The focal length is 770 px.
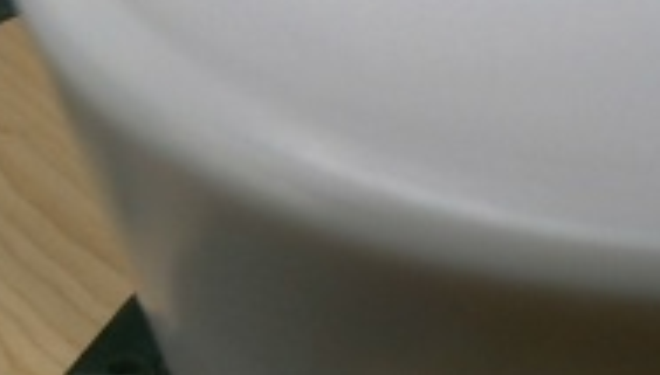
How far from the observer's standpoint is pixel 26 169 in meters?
0.32

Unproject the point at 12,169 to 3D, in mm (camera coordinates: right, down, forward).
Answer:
(-126, -7, 320)

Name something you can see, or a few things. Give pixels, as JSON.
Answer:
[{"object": "mug", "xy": [581, 159]}]

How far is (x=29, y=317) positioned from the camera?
0.873 feet

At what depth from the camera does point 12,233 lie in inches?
11.60

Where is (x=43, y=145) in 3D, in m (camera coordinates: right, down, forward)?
(-0.117, -0.017, 0.330)

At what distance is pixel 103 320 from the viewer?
26.2 cm

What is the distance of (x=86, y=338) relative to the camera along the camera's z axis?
258 mm

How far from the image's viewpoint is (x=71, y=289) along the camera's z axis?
0.895 feet

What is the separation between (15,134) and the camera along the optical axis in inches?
13.25

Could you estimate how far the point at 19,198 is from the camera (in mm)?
308
